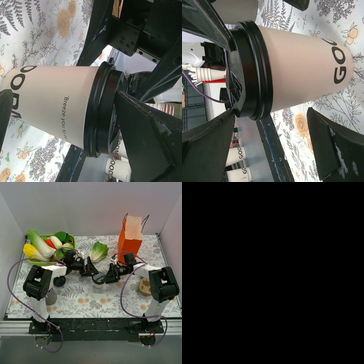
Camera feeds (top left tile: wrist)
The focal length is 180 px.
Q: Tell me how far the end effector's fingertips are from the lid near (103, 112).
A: approx. 35 mm
